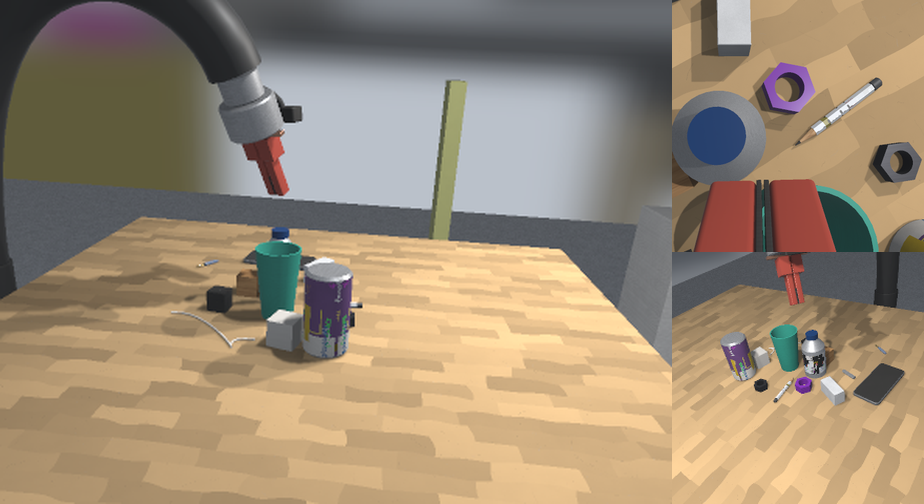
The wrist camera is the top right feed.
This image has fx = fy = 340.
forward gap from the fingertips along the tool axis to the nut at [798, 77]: 20 centimeters
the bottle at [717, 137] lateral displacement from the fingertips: left by 2 centimeters
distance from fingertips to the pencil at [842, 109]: 21 centimeters
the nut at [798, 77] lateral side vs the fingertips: right
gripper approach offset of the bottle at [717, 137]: 7 centimeters
